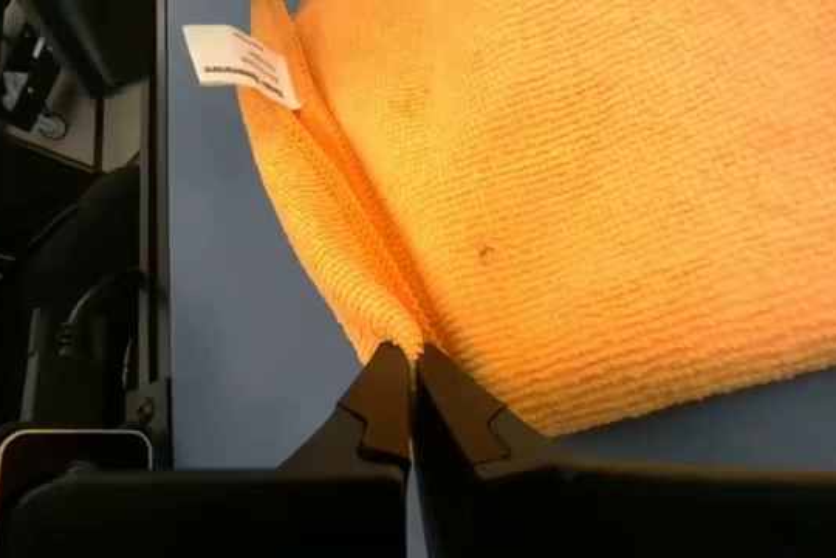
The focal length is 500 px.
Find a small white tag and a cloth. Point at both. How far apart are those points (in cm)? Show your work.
Small white tag: at (234, 61), depth ≈ 14.6 cm
Cloth: at (551, 165), depth ≈ 11.2 cm
Offset across the image ≈ 8.8 cm
Depth offset = 14.6 − 11.2 = 3.4 cm
Straight-line distance = √(offset across the image² + depth offset²) = √(8.8² + 3.4²) = 9.4 cm
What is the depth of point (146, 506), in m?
0.03
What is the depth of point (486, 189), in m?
0.12
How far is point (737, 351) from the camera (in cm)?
8.4
